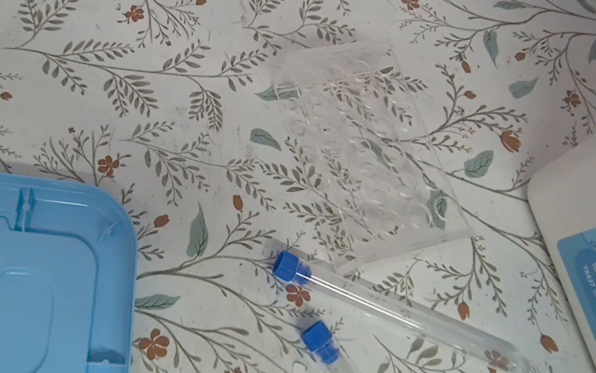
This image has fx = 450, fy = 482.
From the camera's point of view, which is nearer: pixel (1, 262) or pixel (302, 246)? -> Pixel (1, 262)
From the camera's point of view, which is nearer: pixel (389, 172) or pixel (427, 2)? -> Pixel (389, 172)
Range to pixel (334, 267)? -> About 291 millimetres
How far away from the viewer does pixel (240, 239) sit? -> About 278 millimetres
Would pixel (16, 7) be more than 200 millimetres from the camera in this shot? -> Yes
